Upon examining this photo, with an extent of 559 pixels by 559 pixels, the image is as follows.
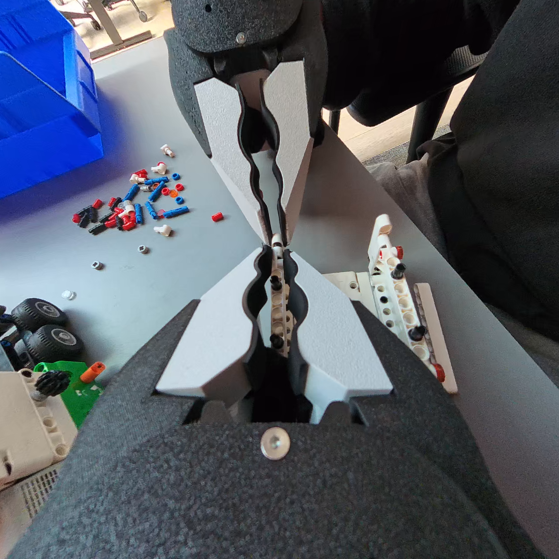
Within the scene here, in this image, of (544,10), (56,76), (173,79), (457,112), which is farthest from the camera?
(56,76)

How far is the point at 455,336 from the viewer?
15.7 cm

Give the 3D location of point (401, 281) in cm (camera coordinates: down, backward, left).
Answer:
(0.1, -12.9, -6.7)

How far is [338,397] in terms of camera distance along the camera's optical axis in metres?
0.06

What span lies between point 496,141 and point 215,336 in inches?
12.59

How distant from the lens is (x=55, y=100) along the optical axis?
216mm

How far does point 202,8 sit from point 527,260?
332 millimetres

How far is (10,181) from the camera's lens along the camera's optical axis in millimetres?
261

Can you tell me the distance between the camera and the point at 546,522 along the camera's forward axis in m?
0.12

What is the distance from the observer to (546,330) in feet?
0.83

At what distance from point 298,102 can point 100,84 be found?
389mm

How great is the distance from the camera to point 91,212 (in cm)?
23.9

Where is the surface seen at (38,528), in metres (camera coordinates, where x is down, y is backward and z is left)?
(0.044, -0.042, 0.043)

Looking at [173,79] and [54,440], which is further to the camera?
[173,79]

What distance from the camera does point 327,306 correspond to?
0.09 meters

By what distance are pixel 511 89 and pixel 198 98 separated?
265 millimetres

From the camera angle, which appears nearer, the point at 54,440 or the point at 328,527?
the point at 328,527

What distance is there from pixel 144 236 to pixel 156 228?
1.7 centimetres

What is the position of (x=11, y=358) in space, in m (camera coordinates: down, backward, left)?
(0.054, -0.161, 0.183)

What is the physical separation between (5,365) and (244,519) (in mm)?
208

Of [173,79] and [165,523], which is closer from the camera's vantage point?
[165,523]

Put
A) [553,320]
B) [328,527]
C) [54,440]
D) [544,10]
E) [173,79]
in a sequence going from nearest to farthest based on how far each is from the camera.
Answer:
1. [328,527]
2. [54,440]
3. [173,79]
4. [544,10]
5. [553,320]

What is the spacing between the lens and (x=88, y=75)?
0.953ft
